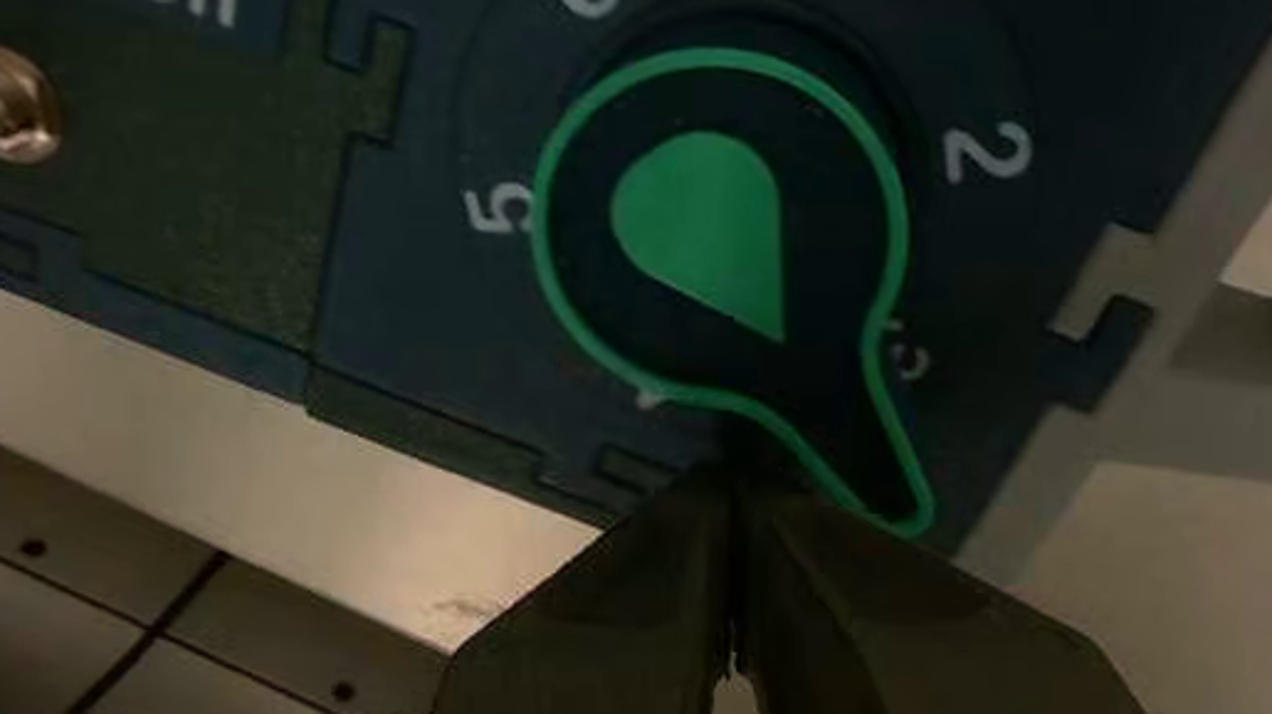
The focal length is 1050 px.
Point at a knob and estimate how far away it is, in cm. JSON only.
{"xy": [705, 231], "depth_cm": 11.4}
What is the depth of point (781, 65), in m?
0.105
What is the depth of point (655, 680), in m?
0.079
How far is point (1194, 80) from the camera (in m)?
0.118
